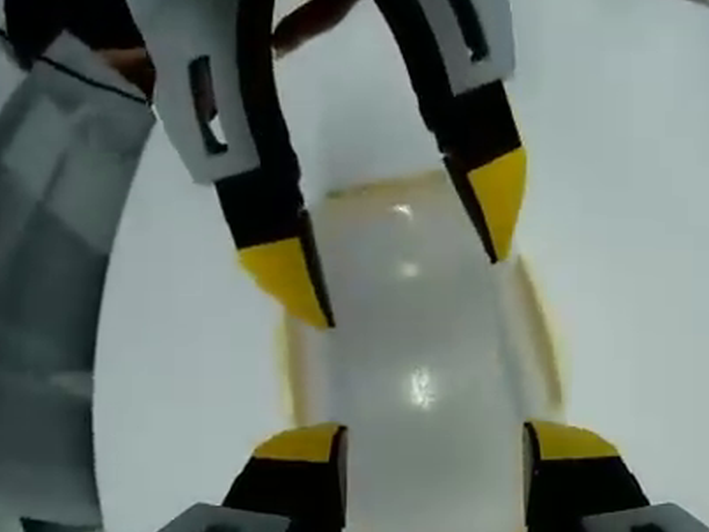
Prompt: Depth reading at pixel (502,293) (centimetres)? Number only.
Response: 22.0

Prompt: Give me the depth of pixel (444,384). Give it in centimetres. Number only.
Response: 20.5

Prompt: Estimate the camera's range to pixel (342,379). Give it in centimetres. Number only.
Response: 21.8

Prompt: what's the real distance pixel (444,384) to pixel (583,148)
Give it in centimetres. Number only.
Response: 22.0

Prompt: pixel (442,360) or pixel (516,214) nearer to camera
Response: pixel (516,214)

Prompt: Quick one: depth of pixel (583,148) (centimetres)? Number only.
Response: 25.4

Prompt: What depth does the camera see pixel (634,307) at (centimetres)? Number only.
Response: 19.6

